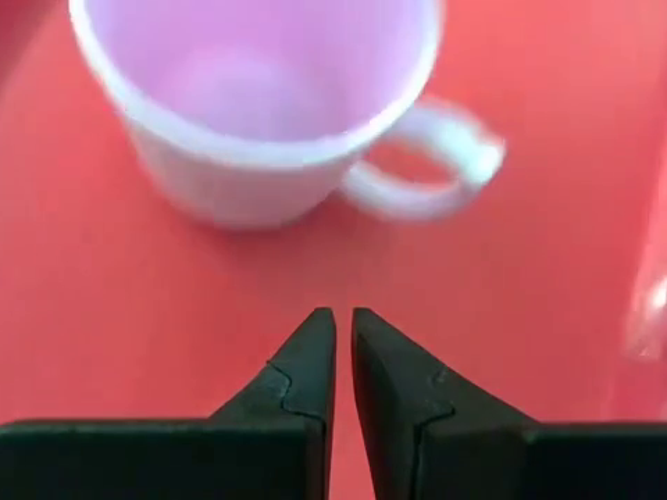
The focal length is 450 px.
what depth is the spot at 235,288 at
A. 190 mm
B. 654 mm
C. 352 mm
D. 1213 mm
A
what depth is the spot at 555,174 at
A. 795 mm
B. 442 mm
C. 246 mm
C
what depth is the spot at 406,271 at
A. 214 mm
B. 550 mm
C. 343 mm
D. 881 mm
A
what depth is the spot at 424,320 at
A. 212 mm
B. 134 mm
A
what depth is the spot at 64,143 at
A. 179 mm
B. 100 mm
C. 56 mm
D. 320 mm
A
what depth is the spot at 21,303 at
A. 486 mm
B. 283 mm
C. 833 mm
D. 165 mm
D
